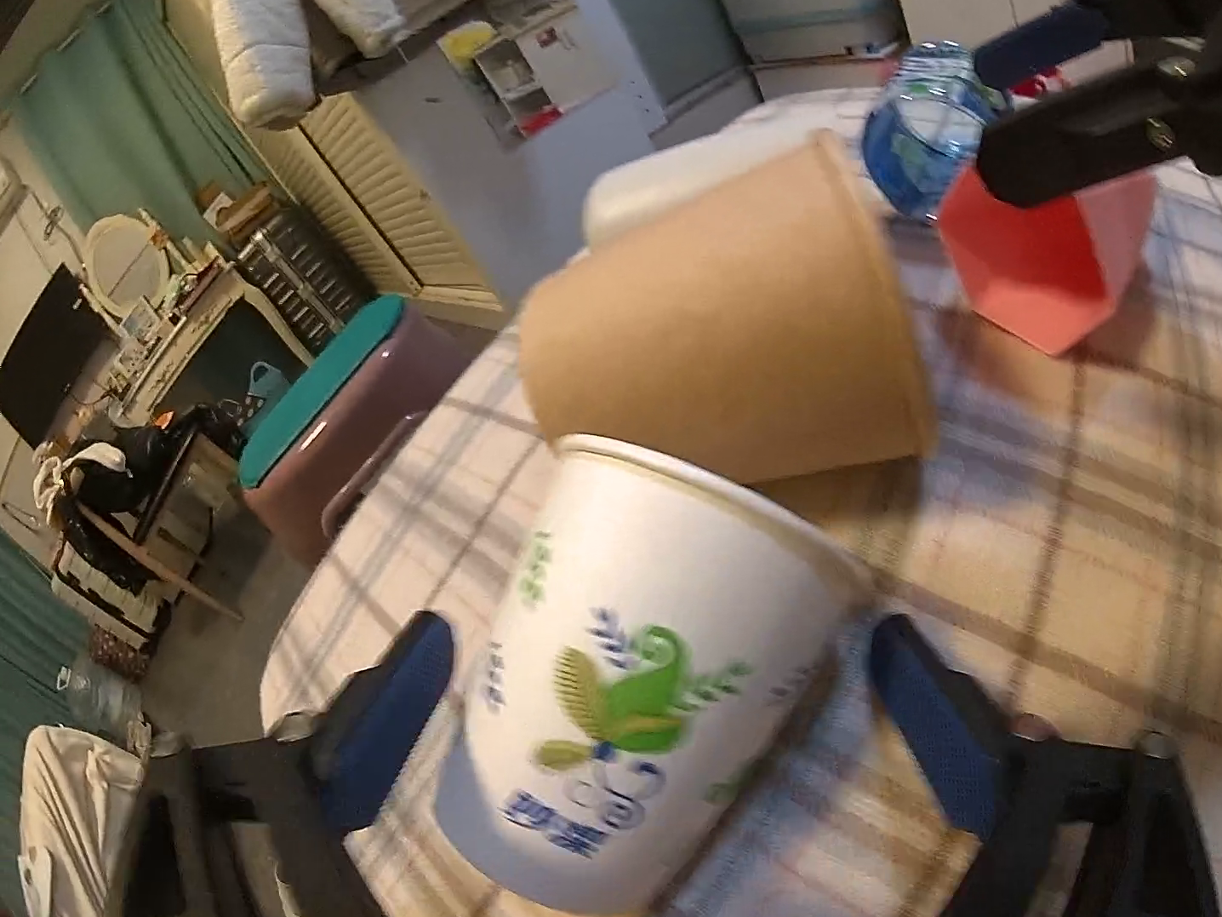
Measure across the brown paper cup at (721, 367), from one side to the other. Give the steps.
Real size ≈ 6.6 cm
Opposite edges: (674, 209), (755, 481)
Size in the image = √((755 − 674)² + (481 − 209)²) = 284 px
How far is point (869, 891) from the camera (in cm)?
8.0
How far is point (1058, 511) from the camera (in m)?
0.11
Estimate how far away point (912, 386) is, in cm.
8.8
